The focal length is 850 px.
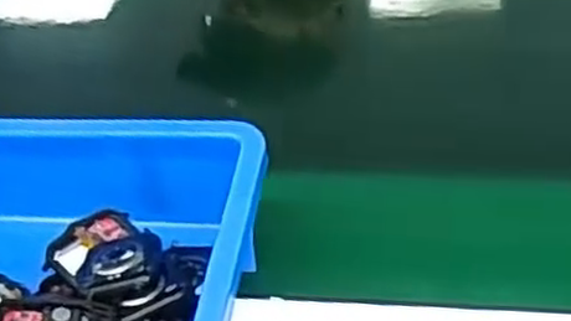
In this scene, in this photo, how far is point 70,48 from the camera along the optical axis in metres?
1.650

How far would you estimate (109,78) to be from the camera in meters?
1.687

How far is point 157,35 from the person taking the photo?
1.668 m

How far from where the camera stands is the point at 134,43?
5.553ft

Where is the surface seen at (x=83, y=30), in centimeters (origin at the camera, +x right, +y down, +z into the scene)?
(-38.2, -24.5, 163.7)

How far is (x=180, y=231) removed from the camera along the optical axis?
43.7 cm

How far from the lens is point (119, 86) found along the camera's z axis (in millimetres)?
1700

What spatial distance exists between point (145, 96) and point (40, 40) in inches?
8.75

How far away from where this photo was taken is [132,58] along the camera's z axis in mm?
1689

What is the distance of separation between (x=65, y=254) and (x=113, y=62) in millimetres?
1302

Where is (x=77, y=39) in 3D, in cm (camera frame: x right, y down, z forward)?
(-39.6, -23.1, 164.9)

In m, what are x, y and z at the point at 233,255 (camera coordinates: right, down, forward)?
(-0.022, 0.040, 0.355)

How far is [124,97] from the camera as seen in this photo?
5.613 ft

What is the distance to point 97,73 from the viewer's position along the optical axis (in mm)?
1675

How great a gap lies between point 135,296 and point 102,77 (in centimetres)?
135.2
